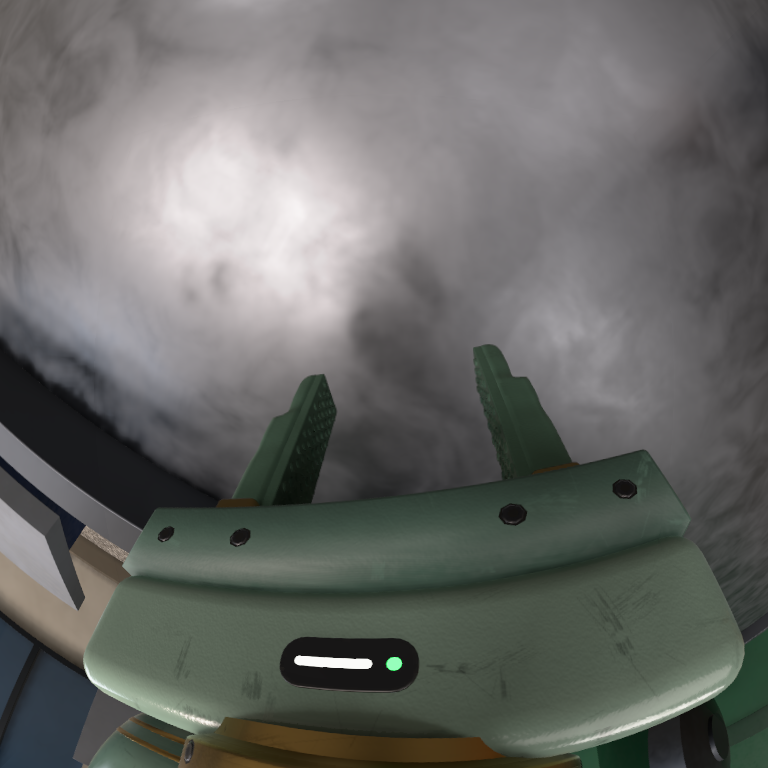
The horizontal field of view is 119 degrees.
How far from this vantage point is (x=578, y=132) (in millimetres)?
132

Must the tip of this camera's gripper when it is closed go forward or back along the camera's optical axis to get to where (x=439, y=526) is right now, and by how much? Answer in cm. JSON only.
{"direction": "back", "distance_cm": 9.5}

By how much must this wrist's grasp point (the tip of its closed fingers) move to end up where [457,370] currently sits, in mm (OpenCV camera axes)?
(33, -6, 49)

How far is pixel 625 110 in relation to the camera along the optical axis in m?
0.121

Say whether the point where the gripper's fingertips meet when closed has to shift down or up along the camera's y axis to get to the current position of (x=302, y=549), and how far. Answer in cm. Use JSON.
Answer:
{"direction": "down", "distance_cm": 3.0}

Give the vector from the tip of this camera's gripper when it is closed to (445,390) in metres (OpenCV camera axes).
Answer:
(0.028, 0.005, 0.056)

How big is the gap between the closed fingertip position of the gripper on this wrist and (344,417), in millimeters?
79

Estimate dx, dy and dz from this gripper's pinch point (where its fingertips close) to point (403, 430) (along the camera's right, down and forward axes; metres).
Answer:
(0.005, 0.030, 0.072)

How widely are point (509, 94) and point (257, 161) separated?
0.125 metres

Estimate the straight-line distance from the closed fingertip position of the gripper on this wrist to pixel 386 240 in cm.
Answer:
7.0

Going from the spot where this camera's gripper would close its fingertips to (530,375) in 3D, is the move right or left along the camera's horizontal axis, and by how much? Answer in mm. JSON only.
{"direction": "right", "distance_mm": 77}

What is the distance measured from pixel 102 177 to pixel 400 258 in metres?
0.187

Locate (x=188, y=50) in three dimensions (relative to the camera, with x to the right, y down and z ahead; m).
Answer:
(-0.101, -0.173, 0.116)

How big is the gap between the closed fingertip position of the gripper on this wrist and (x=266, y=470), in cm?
7.1

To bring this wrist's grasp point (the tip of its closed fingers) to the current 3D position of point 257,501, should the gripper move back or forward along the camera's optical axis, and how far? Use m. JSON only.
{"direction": "back", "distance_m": 0.062}

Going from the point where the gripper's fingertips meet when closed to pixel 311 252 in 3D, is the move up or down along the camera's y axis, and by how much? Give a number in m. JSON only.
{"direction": "up", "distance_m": 0.064}

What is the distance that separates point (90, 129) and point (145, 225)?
0.267ft

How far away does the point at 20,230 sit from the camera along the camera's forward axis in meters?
0.161

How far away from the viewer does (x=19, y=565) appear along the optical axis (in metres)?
0.872

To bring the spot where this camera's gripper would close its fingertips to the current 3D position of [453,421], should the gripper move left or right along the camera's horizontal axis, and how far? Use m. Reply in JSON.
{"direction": "right", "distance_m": 0.035}
